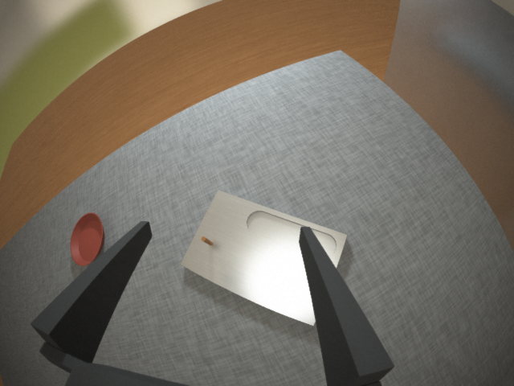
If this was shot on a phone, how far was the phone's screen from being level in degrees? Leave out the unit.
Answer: 27
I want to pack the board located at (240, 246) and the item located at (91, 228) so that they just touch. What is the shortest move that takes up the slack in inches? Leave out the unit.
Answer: 5.4
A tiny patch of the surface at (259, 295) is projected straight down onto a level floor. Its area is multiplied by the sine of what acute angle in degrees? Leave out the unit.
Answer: 90
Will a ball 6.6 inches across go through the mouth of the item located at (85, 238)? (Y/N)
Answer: N.
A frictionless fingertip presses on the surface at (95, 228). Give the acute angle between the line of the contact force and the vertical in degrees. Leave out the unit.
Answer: 0
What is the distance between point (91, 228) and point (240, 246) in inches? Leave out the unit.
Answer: 10.1
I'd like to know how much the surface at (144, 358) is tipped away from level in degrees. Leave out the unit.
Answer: 0
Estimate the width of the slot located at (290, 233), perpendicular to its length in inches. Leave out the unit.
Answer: 1.1
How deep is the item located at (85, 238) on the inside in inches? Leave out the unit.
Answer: 0.5
